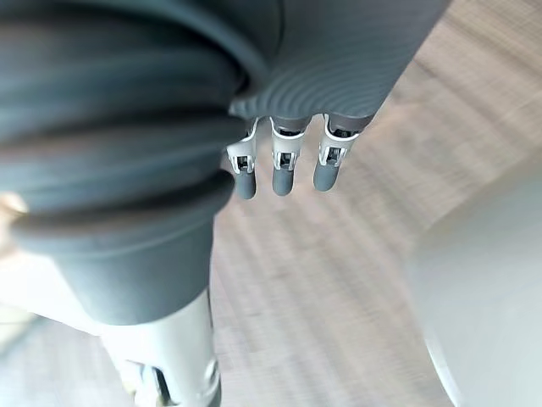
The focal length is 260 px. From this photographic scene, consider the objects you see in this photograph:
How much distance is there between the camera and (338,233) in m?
0.620

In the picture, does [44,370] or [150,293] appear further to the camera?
[44,370]

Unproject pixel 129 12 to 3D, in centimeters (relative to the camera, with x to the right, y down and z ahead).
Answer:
(-2.1, -3.1, 3.9)

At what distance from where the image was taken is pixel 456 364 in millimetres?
126

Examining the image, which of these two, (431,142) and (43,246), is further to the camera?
(431,142)

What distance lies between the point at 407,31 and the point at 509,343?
0.141m

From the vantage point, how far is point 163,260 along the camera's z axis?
6.0 centimetres

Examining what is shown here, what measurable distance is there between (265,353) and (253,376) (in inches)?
2.73

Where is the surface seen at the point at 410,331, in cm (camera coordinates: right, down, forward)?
(28.7, 23.3, 50.4)

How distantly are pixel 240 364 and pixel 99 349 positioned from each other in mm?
615

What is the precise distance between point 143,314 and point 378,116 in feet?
2.269

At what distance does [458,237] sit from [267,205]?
58.6cm

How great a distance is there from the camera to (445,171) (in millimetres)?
545

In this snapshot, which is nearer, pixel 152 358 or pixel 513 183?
pixel 152 358

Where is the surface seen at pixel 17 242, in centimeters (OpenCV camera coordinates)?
(-5.1, 0.6, 5.2)

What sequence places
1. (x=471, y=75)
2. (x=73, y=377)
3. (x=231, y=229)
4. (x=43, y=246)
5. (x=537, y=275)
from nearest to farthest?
(x=43, y=246) < (x=537, y=275) < (x=471, y=75) < (x=231, y=229) < (x=73, y=377)

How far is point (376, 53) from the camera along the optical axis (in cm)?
6.7

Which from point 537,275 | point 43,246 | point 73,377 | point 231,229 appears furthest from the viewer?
point 73,377

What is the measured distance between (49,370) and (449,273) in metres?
1.523

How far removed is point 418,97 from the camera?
0.589m

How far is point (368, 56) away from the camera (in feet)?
0.222

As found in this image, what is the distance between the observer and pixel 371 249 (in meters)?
0.581

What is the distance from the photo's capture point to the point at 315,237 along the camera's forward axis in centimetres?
64.3
